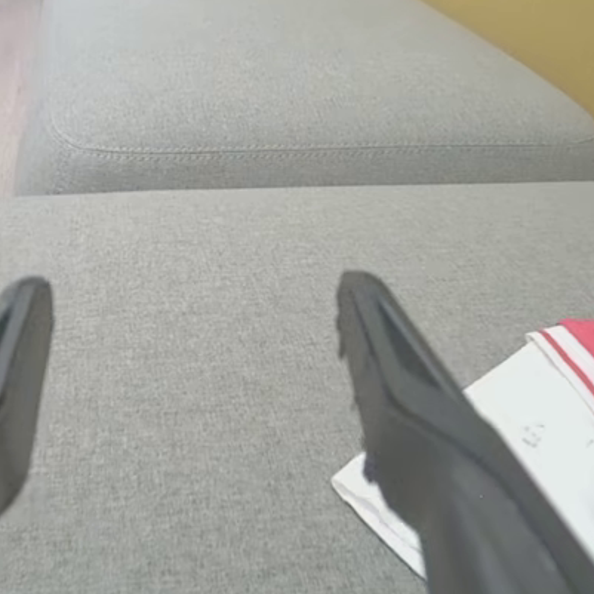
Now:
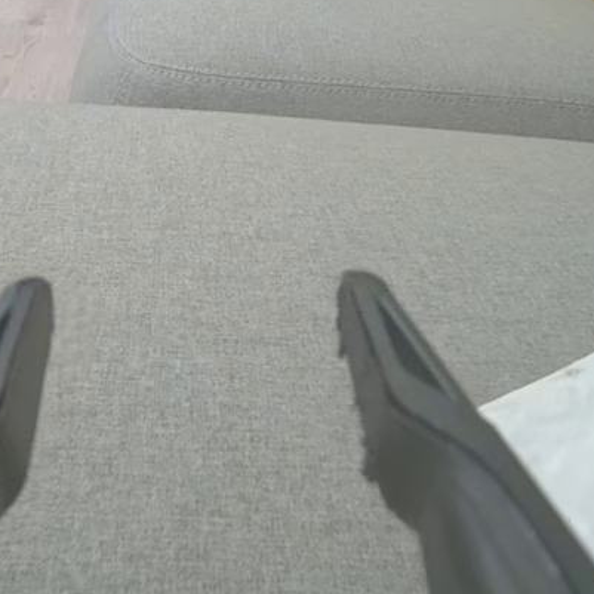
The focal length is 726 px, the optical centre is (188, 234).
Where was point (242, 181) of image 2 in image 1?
[174, 260]
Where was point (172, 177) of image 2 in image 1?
[110, 263]
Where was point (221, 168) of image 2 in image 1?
[154, 249]
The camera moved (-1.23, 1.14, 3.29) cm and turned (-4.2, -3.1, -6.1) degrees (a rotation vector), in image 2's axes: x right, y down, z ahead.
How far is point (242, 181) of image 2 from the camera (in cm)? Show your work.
Match in image 1: (174, 260)
Lens distortion: small
Without the rotation = (174, 260) rotated by (4.2, 3.1, 6.1) degrees = (213, 207)
Disparity in x = 213 - 242 = -29 px
Pixels from centre = 213 - 188 = 25 px
Depth = (focal length × move right - pixels from centre × move ahead) / disparity = (726 × (-1.23) - 25 × 3.29) / (-29) = (-892.98 - 82.25) / (-29) = -975.23 / (-29) = 33.6 cm
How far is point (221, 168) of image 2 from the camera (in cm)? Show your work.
Match in image 1: (154, 249)
Lens distortion: small
Without the rotation = (154, 249) rotated by (4.2, 3.1, 6.1) degrees = (195, 194)
Disparity in x = 195 - 221 = -26 px
Pixels from centre = 195 - 188 = 7 px
Depth = (focal length × move right - pixels from centre × move ahead) / disparity = (726 × (-1.23) - 7 × 3.29) / (-26) = (-892.98 - 23.03) / (-26) = -916.01 / (-26) = 35.2 cm
